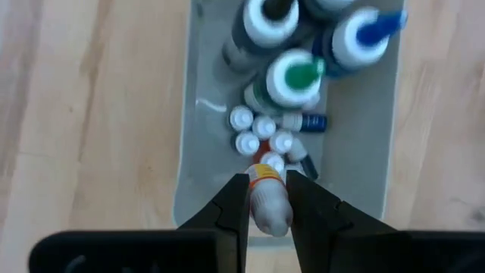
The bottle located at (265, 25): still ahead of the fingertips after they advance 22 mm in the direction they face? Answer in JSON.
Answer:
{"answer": true}
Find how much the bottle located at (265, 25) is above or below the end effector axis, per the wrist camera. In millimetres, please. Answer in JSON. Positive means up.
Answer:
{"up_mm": 66}
